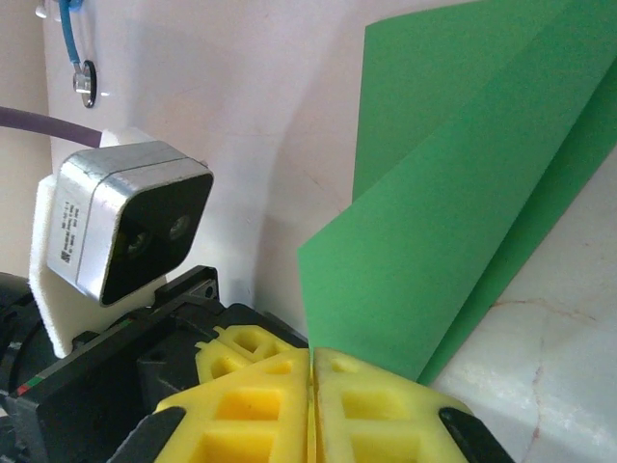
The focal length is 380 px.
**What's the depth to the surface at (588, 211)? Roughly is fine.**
9 centimeters

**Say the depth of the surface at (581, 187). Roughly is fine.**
9 centimeters

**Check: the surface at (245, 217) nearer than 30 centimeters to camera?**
yep

